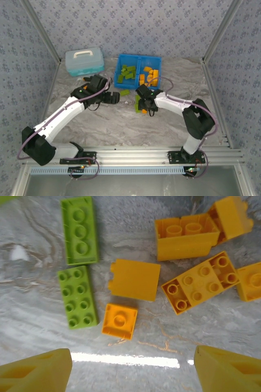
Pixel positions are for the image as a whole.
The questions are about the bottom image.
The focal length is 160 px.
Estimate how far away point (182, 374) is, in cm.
17.0
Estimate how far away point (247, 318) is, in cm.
15.8
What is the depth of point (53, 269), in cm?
17.5
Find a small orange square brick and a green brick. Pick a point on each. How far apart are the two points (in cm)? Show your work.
Small orange square brick: at (119, 320), depth: about 16.2 cm
Green brick: at (78, 297), depth: about 16.5 cm
Gap in the image plane: about 4.9 cm
Depth gap = 16.5 - 16.2 = 0.3 cm
Distance = sqrt(gap in the image plane^2 + depth gap^2) = sqrt(4.9^2 + 0.3^2) = 4.9 cm
